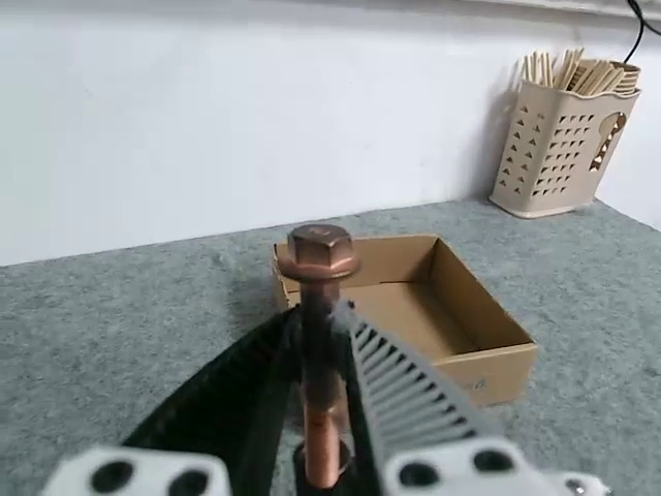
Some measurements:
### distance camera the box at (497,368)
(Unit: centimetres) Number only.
31

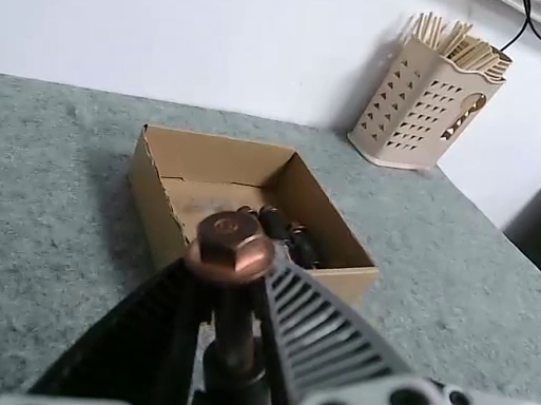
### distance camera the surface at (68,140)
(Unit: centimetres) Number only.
39

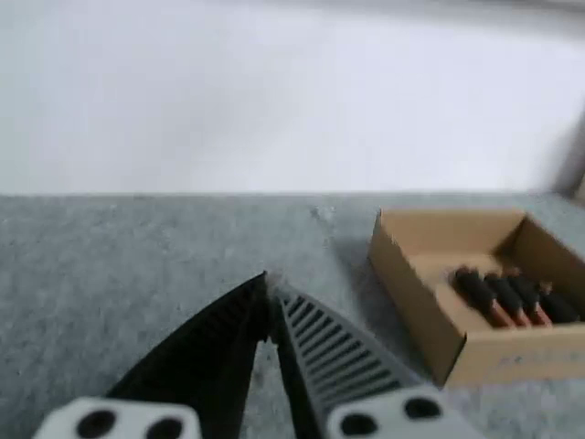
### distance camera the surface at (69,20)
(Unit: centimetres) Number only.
35

